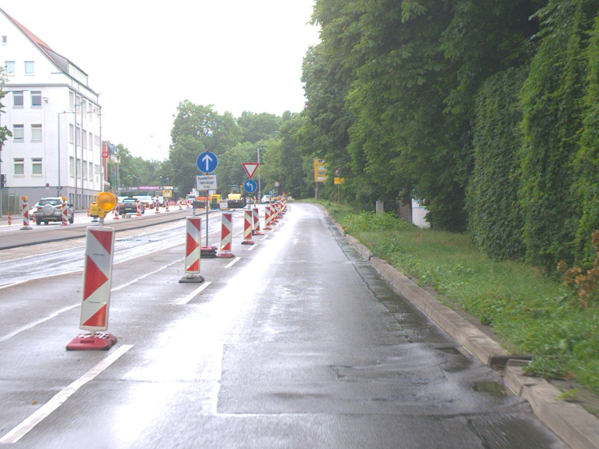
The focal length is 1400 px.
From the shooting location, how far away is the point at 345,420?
9.80 metres

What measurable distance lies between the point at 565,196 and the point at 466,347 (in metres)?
8.48

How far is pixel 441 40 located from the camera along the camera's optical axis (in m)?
33.6

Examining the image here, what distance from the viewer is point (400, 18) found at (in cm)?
3376

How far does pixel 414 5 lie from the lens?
34.1m

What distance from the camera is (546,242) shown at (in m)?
23.1

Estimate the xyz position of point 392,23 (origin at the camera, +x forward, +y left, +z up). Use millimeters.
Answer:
(33630, -2228, 4787)

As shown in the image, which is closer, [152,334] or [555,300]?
[152,334]

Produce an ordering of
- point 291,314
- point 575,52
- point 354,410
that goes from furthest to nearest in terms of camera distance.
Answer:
1. point 575,52
2. point 291,314
3. point 354,410

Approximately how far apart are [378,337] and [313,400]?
17.4 feet

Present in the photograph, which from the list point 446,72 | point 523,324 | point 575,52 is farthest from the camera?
point 446,72

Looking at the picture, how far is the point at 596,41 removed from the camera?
2080 cm

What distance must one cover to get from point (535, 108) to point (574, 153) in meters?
1.13

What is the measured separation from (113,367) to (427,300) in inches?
361

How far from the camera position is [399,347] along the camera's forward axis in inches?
586

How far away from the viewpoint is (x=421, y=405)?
34.6 feet

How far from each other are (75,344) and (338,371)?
137 inches

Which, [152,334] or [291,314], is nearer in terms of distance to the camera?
[152,334]

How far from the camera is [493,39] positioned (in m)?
30.4

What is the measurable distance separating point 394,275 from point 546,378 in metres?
17.8

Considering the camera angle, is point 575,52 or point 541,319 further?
point 575,52

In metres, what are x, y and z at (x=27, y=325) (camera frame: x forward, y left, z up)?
(17.00, 3.29, -1.22)

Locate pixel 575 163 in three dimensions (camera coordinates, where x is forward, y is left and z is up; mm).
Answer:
(22618, -4459, 978)
